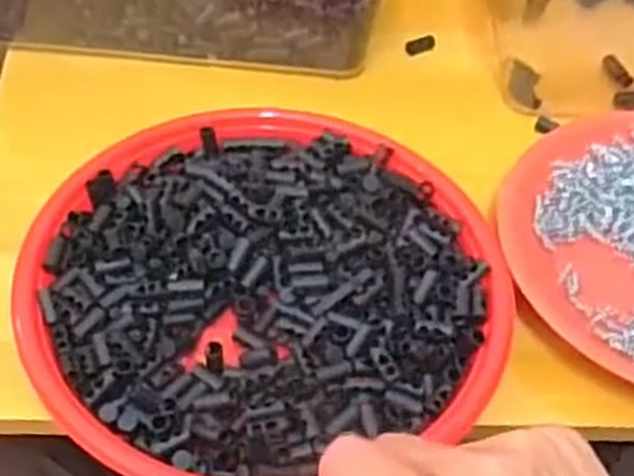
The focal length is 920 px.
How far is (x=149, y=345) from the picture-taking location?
0.437 m

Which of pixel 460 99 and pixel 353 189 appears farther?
pixel 460 99

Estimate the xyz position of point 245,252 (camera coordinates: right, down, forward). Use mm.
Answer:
(-36, 8, 460)

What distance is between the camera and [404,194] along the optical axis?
495mm

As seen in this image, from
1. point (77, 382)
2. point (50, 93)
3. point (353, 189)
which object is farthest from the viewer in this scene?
point (50, 93)

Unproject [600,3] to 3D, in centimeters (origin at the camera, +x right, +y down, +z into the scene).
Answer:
(19.4, -16.0, 65.9)

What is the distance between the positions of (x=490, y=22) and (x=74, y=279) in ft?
1.133

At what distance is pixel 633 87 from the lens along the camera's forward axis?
598mm

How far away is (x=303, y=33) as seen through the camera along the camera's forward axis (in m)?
0.569

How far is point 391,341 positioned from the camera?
44.0cm

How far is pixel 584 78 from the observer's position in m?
0.602

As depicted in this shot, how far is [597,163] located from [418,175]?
10.6 centimetres

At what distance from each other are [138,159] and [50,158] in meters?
0.064

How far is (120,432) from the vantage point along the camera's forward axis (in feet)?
1.332

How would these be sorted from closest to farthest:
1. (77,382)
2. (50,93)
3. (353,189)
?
(77,382) < (353,189) < (50,93)

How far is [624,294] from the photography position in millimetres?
491

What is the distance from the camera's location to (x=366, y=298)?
45.3 cm

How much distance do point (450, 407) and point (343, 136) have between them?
0.566ft

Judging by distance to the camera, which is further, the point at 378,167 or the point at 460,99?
the point at 460,99

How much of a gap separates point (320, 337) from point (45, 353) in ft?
0.429

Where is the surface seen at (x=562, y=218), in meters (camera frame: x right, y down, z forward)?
(0.135, -0.010, 0.519)

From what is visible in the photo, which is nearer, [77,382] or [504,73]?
[77,382]

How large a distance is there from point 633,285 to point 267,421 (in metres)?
0.214
